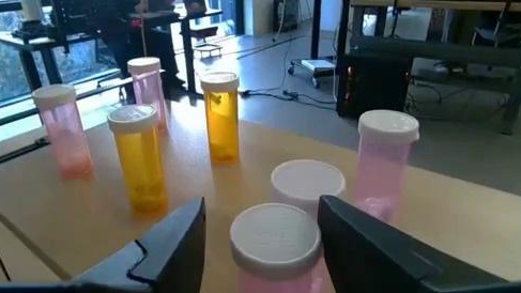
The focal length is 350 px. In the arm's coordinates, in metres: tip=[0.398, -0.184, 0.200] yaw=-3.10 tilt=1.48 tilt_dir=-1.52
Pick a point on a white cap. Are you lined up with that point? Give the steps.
White cap: at (274, 230)
Where the gripper would land if lowered vertically: (268, 209)
Error right in the picture ≈ 0.002 m
Error up in the picture ≈ -0.010 m
Picture right, in the arm's axes = (cos(yaw), sin(yaw)) = (cos(-3.10), sin(-3.10)) = (-0.999, -0.042)
Picture up, in the arm's axes = (-sin(yaw), cos(yaw)) = (0.042, -0.999)
Move = error right × picture right + error up × picture up = 0.002 × (-0.999, -0.042) + (-0.010) × (0.042, -0.999) = (-0.002, 0.010) m
New position = tip + move = (0.398, -0.184) + (-0.002, 0.010) = (0.396, -0.174) m
Distance to move = √((-0.002)² + 0.010²) = 0.010 m
Lined up (within 0.02 m)? 0.010 < 0.02, so yes
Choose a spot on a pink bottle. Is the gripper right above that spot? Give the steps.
Pink bottle: at (52, 96)
Where the gripper would land if lowered vertically: (268, 209)
Error right in the picture ≈ -0.126 m
Error up in the picture ≈ 0.121 m
Picture right, in the arm's axes = (cos(yaw), sin(yaw)) = (cos(-3.10), sin(-3.10)) = (-0.999, -0.042)
Picture up, in the arm's axes = (-sin(yaw), cos(yaw)) = (0.042, -0.999)
Move = error right × picture right + error up × picture up = -0.126 × (-0.999, -0.042) + 0.121 × (0.042, -0.999) = (0.131, -0.116) m
New position = tip + move = (0.398, -0.184) + (0.131, -0.116) = (0.529, -0.300) m
Distance to move = √(0.131² + (-0.116)²) = 0.175 m
Lined up (within 0.02 m)? 0.175 ≥ 0.02, so no
